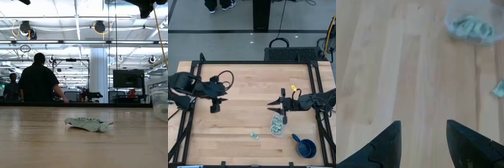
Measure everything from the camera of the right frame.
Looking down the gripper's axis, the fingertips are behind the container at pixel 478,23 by 0.36 m.
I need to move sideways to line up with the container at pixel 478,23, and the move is 0.17 m to the right.
